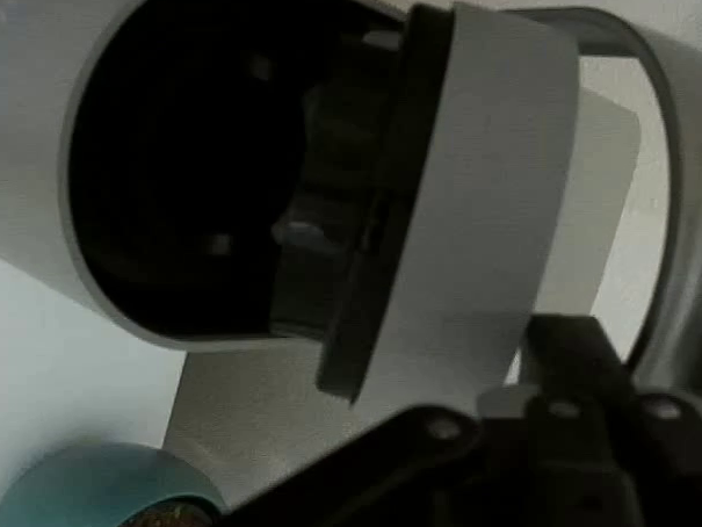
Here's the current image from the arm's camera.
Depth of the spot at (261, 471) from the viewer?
896mm

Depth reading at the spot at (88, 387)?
583mm

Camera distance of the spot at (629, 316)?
689mm

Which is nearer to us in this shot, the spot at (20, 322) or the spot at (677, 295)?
The spot at (677, 295)

